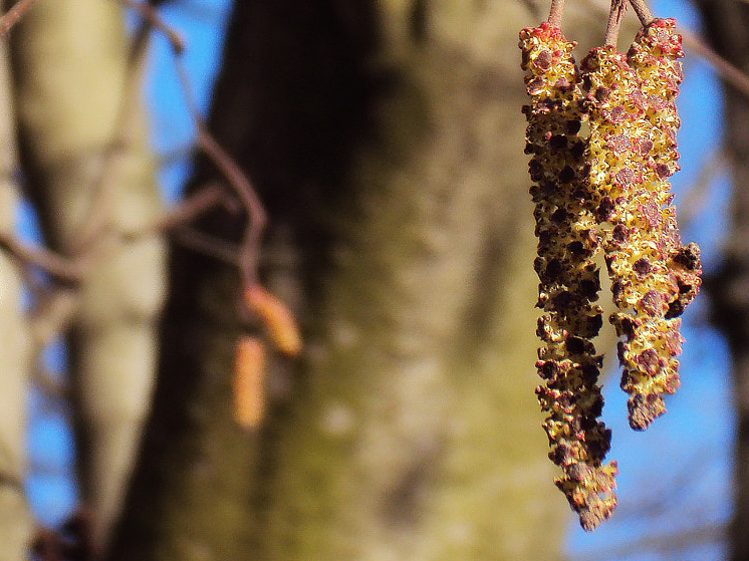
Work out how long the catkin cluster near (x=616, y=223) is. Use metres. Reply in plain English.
In the real world, the longest dimension of the catkin cluster near (x=616, y=223) is about 0.066 m.
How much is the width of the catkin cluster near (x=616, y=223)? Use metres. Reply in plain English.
From the image, the width of the catkin cluster near (x=616, y=223) is estimated at 0.022 m.
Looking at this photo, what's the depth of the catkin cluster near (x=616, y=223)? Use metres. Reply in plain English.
The catkin cluster near (x=616, y=223) appears at a camera distance of 0.289 m.
